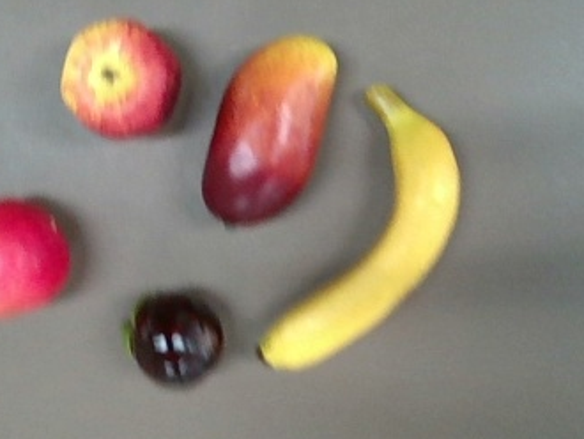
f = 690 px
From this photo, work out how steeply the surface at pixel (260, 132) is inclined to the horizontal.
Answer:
4 deg
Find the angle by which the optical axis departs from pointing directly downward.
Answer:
7 deg
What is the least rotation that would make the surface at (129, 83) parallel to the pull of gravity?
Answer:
83 deg
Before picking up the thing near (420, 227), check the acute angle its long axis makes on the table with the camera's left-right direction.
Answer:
67 deg
